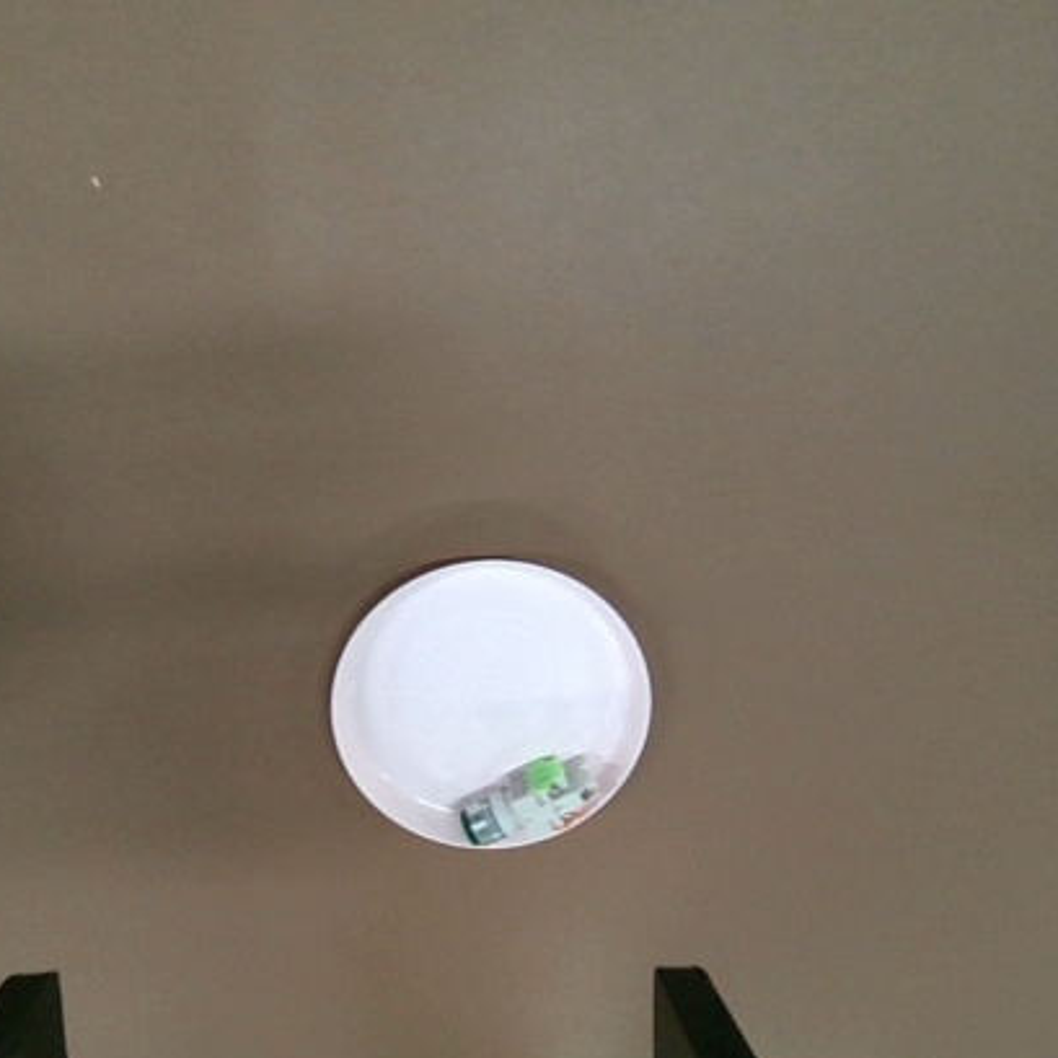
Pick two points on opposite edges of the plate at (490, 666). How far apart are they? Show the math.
Real span ≈ 18.5 cm
Edge pixels: (332, 703), (650, 703)
Span in the image = 650 - 332 = 318 px
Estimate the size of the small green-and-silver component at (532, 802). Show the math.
Real span ≈ 8.4 cm
Edge pixels: (467, 835), (592, 772)
Span in the image = √((592 - 467)² + (835 - 772)²) = 140 px
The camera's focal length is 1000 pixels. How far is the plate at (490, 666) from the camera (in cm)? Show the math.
Depth = focal length × real span / span in the image = 1000 × 18.5 / 318 = 58.2 cm
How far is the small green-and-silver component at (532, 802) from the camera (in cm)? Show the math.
Depth = focal length × real span / span in the image = 1000 × 8.4 / 140 = 60.0 cm
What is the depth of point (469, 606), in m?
0.572
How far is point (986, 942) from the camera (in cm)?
65.8
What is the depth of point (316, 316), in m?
0.523
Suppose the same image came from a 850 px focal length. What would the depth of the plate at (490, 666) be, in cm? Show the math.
Depth = focal length × real span / span in the image = 850 × 18.5 / 318 = 49.4 cm
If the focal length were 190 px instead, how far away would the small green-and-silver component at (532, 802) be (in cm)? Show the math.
Depth = focal length × real span / span in the image = 190 × 8.4 / 140 = 11.4 cm
